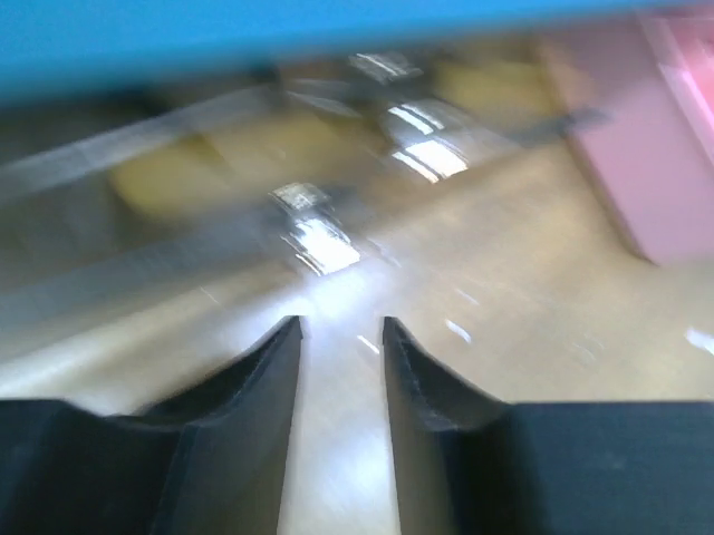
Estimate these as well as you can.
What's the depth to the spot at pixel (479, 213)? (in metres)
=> 0.274m
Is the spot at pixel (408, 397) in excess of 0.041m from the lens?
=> yes
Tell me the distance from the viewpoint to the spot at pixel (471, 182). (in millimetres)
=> 278mm
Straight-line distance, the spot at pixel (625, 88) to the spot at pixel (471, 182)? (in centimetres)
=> 12.4cm
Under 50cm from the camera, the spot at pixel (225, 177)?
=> yes
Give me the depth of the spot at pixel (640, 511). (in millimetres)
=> 28mm
